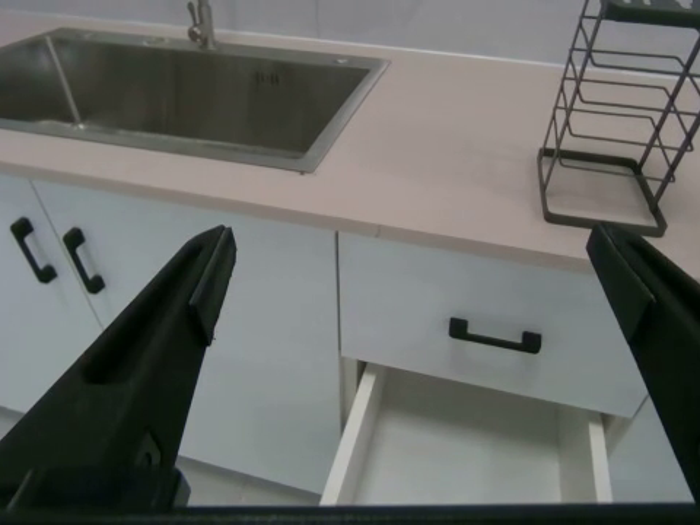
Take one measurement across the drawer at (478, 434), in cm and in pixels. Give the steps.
Real size ≈ 33.0 cm
Edges: (343, 434), (603, 434)
Size in pixels = 603 − 343 = 260 px
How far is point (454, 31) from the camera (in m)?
0.89
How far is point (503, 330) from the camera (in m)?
0.54
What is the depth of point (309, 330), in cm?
61.5
